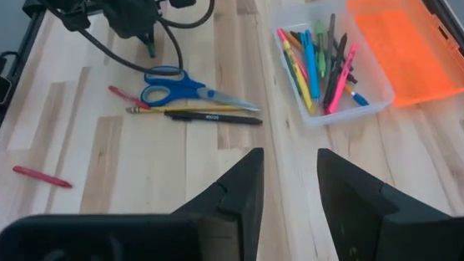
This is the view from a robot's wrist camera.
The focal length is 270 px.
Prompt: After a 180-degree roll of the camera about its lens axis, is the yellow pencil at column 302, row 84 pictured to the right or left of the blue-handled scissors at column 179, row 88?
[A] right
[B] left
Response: B

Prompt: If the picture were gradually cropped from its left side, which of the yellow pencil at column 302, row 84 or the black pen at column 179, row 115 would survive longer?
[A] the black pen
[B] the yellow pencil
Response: B

